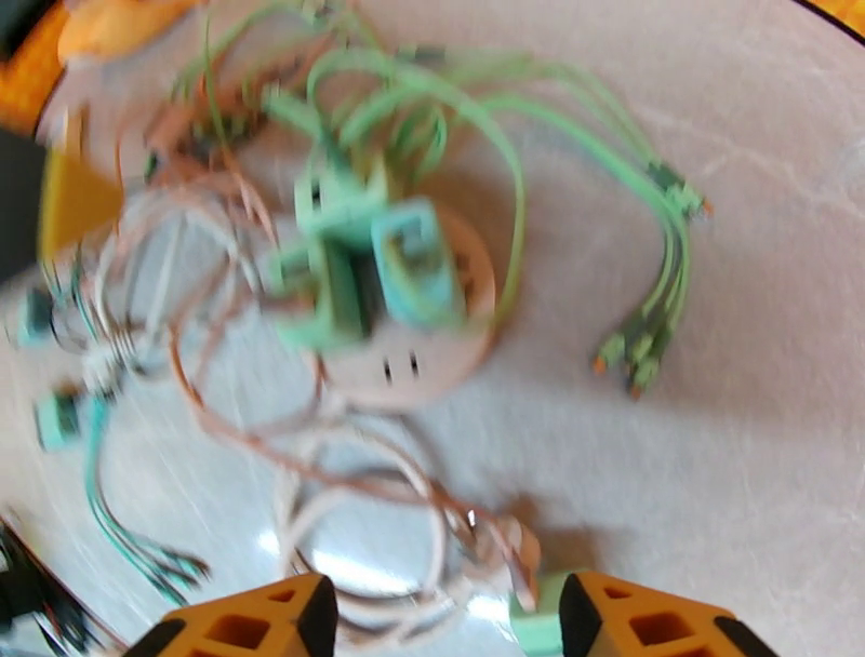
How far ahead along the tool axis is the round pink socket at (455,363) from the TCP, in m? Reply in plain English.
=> Around 0.118 m to go.
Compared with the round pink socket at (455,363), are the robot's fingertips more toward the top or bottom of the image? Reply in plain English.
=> The robot's fingertips are nearer the bottom of the image than the round pink socket at (455,363).
